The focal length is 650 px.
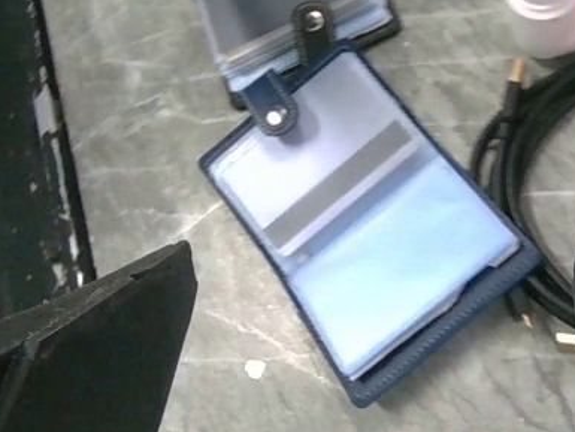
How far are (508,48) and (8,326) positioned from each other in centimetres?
28.1

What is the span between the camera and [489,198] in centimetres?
29.6

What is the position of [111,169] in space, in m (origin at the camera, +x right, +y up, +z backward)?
(-0.099, 0.027, -0.394)

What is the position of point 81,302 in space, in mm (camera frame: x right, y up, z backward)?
(-33, -14, -115)

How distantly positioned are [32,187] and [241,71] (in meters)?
0.145

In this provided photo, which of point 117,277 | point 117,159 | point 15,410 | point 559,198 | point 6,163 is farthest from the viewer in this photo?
point 6,163

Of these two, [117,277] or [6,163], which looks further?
[6,163]

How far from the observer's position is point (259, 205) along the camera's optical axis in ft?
1.084

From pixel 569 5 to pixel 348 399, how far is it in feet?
0.671

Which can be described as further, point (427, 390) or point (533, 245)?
point (427, 390)

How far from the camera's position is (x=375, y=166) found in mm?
314

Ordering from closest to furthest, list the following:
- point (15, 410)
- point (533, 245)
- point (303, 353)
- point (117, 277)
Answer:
point (15, 410)
point (117, 277)
point (533, 245)
point (303, 353)

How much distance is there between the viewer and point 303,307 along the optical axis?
1.015 ft

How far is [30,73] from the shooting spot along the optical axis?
1.430 ft

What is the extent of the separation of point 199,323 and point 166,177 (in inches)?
3.37

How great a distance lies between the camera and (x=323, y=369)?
1.033 feet

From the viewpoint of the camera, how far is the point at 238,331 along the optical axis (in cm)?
33.7

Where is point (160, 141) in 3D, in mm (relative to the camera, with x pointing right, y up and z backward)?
(-70, 43, -386)

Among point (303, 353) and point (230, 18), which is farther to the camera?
point (230, 18)

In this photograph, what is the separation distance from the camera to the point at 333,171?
320 millimetres

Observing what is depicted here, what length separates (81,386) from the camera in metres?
0.107

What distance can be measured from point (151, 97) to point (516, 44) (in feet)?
0.695

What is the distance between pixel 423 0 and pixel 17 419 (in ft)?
1.015
